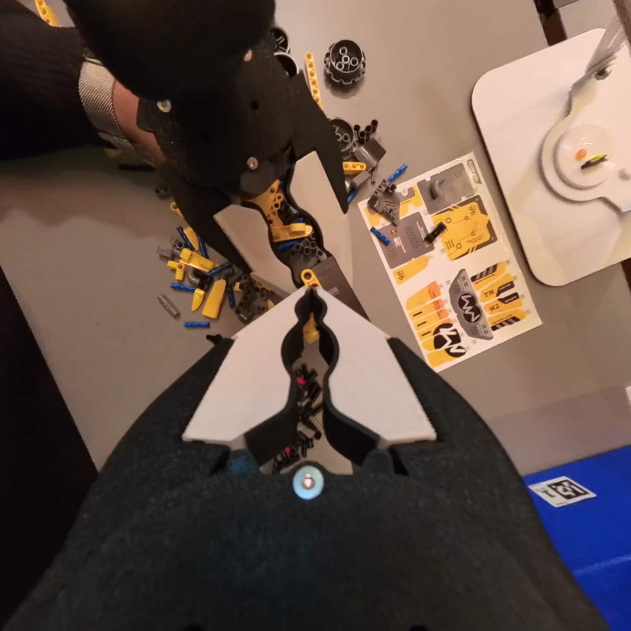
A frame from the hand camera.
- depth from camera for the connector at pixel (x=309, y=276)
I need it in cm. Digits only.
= 16.1
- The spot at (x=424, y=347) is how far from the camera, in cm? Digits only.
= 27.5
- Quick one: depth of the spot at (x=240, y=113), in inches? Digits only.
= 5.1
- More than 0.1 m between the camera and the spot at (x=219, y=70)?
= No.
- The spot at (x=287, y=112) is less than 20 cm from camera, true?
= Yes.
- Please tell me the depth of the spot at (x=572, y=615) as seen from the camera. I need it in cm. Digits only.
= 4.0
